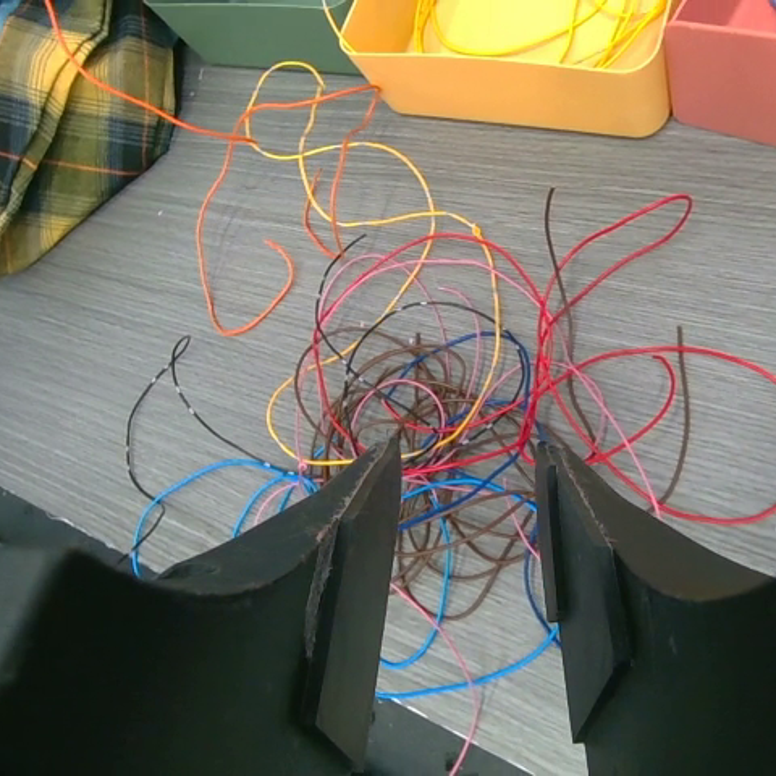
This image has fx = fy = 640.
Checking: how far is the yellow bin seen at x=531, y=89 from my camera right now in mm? 325 mm.
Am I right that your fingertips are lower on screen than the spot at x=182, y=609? No.
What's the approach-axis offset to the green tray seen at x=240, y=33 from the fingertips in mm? 368 mm.
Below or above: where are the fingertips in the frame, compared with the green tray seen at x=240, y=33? Below.
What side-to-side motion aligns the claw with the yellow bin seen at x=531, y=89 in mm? 27 mm to the right.
